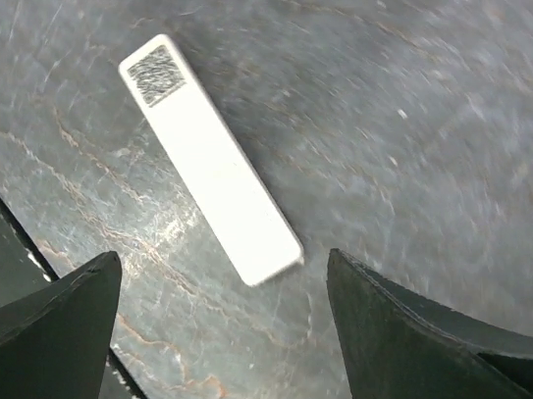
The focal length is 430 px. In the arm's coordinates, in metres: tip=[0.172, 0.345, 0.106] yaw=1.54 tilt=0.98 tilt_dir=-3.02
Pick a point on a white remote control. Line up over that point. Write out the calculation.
White remote control: at (253, 231)
Spot straight below the gripper: (255, 255)
Offset right in the picture ≈ -0.001 m
Offset up in the picture ≈ 0.012 m
Picture right, in the arm's axes = (cos(yaw), sin(yaw)) = (cos(1.54), sin(1.54)) = (0.031, 1.000)
Picture up, in the arm's axes = (-sin(yaw), cos(yaw)) = (-1.000, 0.031)
Move = offset right · picture right + offset up · picture up = -0.001 · (0.031, 1.000) + 0.012 · (-1.000, 0.031) = (-0.012, -0.001) m
Goal = tip + move = (0.172, 0.345) + (-0.012, -0.001) = (0.160, 0.344) m
Distance to move = √((-0.012)² + (-0.001)²) = 0.012 m
Lined up before moving (within 0.02 m)? 0.012 < 0.02, so yes
